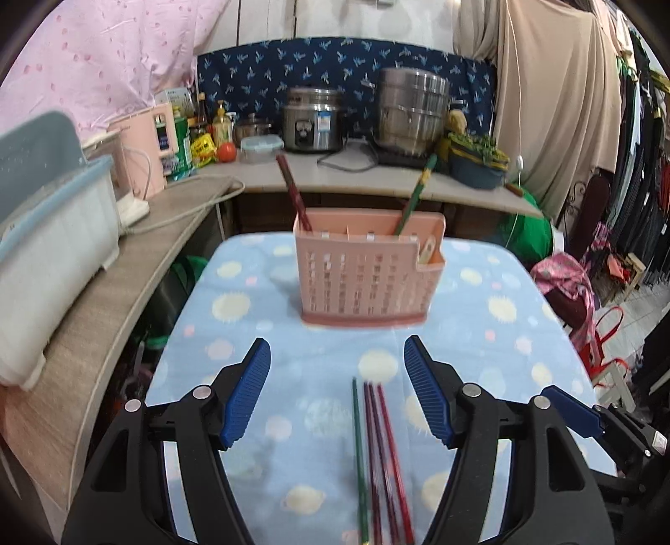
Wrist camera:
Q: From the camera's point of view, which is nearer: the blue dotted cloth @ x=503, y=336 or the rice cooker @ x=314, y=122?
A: The blue dotted cloth
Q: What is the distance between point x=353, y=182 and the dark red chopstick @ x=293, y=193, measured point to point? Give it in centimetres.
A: 44.1 cm
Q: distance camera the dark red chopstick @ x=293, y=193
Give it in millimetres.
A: 290 mm
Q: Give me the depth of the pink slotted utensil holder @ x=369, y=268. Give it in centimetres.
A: 29.0 cm
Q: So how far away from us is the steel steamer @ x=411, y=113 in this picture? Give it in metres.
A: 0.707 m
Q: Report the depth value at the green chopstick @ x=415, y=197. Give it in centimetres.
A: 29.5 cm
